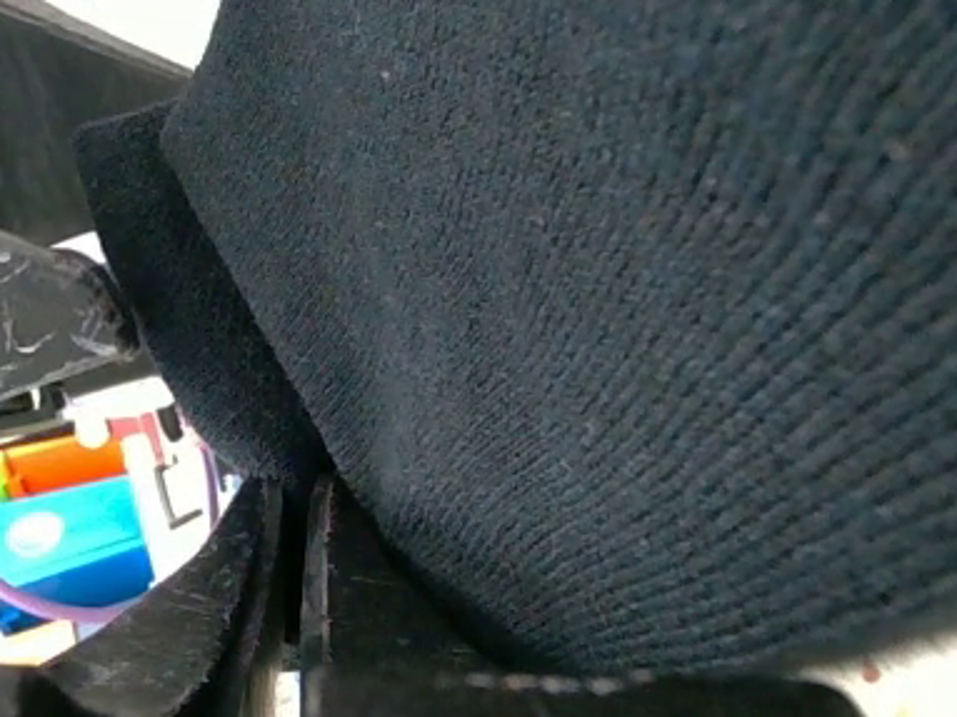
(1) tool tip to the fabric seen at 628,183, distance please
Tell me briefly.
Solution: My estimate: 9.4 cm.
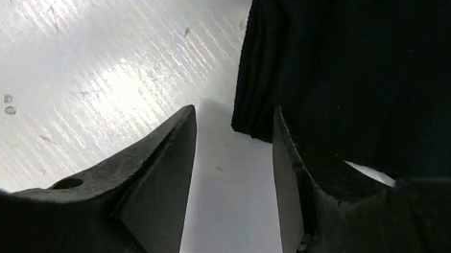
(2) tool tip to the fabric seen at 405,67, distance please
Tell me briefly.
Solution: My estimate: 7.6 cm.
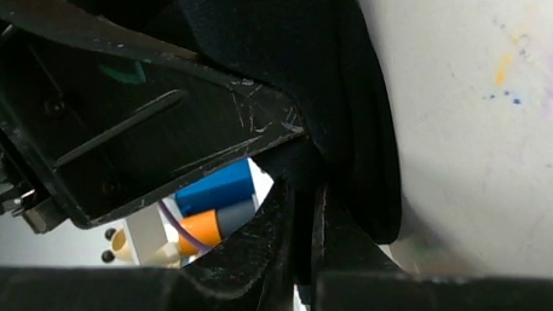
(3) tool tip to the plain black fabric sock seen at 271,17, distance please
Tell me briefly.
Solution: My estimate: 5.8 cm.
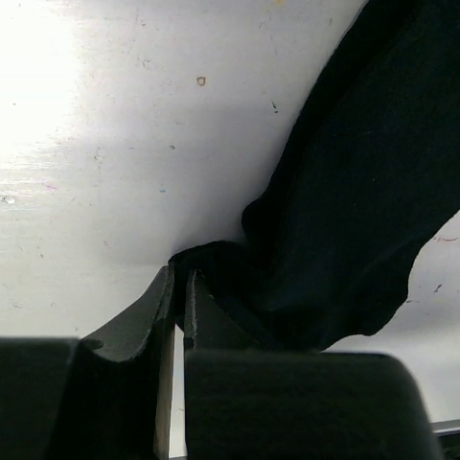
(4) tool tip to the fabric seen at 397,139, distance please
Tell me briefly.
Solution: My estimate: 9.2 cm.
